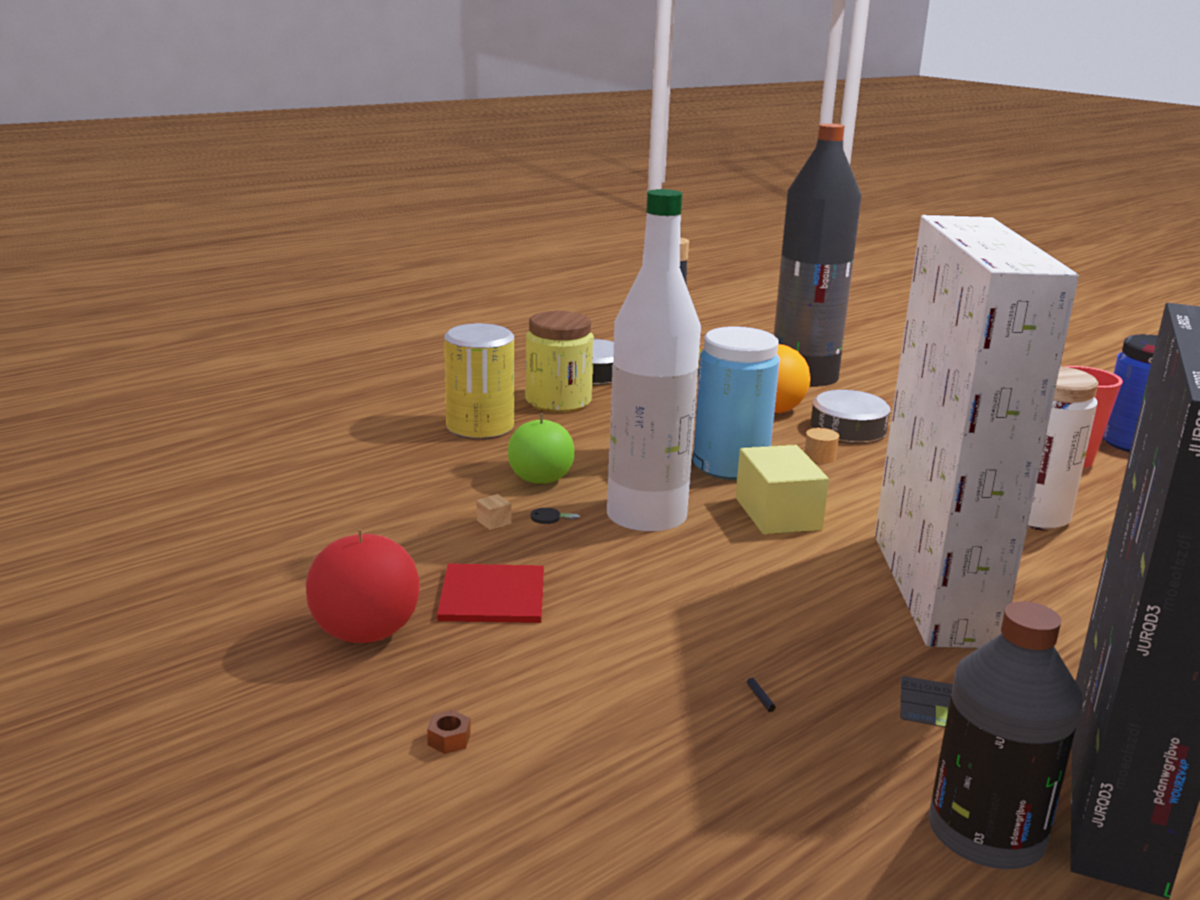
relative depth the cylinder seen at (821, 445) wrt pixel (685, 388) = 0.19 m.
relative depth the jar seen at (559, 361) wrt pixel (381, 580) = 0.45 m.
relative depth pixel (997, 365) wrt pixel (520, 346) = -0.74 m.
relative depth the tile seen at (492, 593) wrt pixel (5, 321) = -0.63 m.
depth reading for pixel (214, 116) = 3.51 m.
